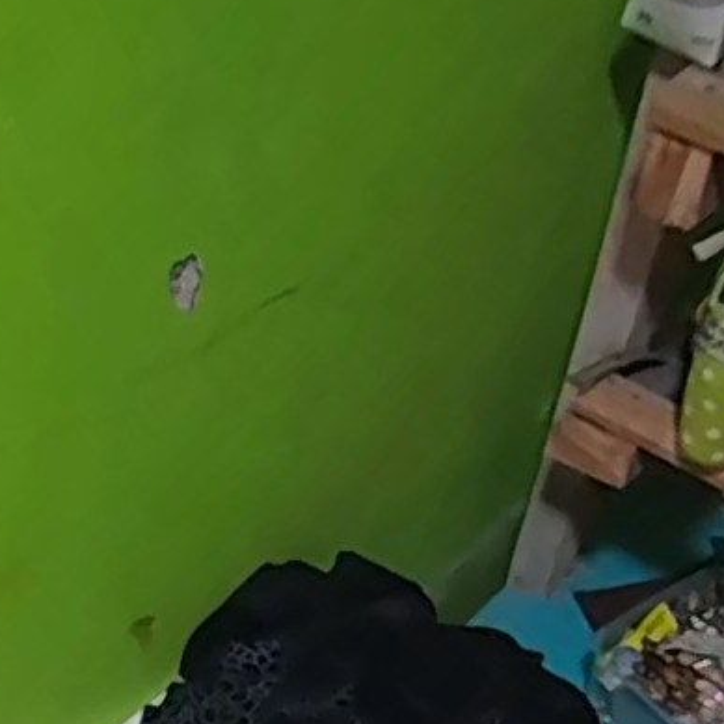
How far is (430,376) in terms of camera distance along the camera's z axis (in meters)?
0.846

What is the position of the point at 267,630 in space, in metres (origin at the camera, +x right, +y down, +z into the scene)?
(-0.053, 0.150, 0.634)

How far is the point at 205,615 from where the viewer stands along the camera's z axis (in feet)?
2.126

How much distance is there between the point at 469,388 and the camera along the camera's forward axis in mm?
866

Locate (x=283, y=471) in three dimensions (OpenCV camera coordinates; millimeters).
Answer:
(-46, 65, 683)

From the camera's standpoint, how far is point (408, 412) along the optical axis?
33.54 inches

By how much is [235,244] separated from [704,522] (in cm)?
68.8

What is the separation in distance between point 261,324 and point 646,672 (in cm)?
41.1

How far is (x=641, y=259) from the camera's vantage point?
768mm

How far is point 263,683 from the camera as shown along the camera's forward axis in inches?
24.35

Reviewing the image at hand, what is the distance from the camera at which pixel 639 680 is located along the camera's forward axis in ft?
2.595

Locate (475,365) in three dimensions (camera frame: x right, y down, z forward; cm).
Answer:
(8.1, 0.5, 85.4)

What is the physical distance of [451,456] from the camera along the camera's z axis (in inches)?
34.99

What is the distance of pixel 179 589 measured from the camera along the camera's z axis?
0.622 m

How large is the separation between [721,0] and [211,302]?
32.4 centimetres
